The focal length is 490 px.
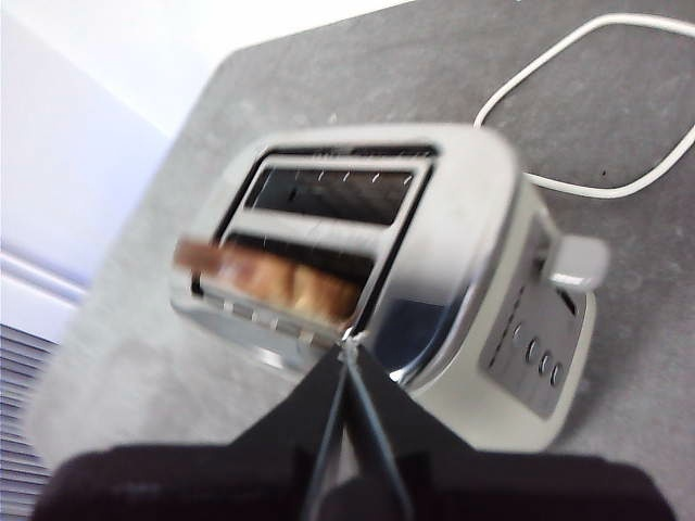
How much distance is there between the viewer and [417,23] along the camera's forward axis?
665 mm

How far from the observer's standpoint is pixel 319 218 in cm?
29.4

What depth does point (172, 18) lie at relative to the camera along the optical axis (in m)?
1.04

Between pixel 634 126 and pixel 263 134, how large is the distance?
1.732 feet

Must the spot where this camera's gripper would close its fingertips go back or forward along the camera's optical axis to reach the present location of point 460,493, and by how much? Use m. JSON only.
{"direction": "back", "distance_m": 0.080}

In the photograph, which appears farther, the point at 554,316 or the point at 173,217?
the point at 173,217

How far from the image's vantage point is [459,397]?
0.773ft

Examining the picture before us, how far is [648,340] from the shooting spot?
329 millimetres

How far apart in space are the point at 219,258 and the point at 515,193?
0.14 meters

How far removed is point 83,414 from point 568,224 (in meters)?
0.67

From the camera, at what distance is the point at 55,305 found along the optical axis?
56.43 inches

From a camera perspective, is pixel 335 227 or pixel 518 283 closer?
pixel 518 283

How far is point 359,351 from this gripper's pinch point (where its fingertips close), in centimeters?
0.5

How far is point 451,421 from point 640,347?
162mm

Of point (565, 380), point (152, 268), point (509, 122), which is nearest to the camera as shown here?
point (565, 380)

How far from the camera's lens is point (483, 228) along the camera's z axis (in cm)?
22.5

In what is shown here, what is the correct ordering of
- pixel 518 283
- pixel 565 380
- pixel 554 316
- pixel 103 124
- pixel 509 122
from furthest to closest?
pixel 103 124 → pixel 509 122 → pixel 565 380 → pixel 554 316 → pixel 518 283

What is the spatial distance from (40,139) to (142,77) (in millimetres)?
332

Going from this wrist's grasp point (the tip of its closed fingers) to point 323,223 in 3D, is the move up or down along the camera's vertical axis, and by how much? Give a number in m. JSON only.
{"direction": "up", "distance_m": 0.047}

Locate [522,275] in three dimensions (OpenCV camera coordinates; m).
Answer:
(0.082, 0.008, 0.241)

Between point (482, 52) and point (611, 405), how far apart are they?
41.0 cm

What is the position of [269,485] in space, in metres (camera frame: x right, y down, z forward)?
(-0.009, 0.025, 0.053)

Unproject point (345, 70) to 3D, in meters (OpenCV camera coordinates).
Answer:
(-0.015, -0.277, 0.717)

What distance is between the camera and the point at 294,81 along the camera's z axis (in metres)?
0.79

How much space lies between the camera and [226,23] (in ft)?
3.13

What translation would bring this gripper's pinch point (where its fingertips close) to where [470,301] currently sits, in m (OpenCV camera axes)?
(0.050, -0.007, 0.081)

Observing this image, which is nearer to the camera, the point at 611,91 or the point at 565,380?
the point at 565,380
